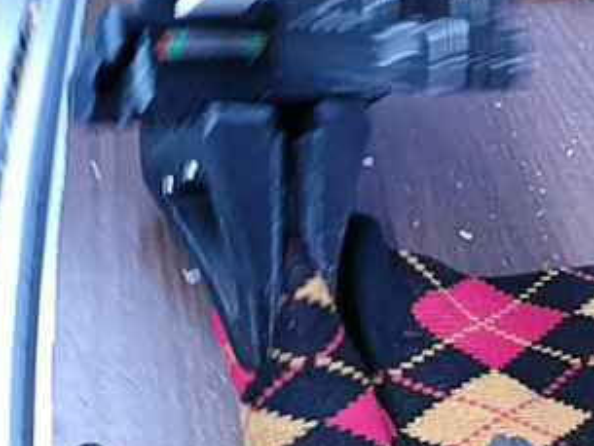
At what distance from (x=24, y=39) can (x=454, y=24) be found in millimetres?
268

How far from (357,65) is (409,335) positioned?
114 mm

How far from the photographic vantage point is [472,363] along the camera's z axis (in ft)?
0.665

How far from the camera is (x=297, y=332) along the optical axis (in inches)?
7.23

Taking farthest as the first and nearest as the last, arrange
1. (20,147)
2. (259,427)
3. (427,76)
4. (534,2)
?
1. (534,2)
2. (20,147)
3. (259,427)
4. (427,76)

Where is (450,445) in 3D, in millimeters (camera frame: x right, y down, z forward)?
(46, 68, 190)

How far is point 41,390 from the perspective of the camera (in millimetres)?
206

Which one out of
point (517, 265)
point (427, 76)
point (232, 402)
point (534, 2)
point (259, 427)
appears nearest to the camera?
point (427, 76)

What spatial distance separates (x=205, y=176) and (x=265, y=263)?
29 mm

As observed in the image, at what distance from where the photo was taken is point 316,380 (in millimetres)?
176

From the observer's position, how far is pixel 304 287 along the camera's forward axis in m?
0.190

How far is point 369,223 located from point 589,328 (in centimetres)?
8.5

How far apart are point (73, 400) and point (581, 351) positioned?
168mm

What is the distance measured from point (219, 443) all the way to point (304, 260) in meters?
0.065

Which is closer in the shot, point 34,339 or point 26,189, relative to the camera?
point 34,339

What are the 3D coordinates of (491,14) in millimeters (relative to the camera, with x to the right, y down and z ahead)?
(35, -37, 111)

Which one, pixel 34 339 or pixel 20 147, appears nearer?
pixel 34 339

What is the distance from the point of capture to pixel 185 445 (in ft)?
0.654

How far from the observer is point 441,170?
265mm

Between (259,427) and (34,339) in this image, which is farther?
(34,339)

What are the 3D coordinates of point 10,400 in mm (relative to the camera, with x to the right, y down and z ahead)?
(-94, 62, 203)

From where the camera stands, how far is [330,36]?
0.122m

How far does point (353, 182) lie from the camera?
0.193 metres
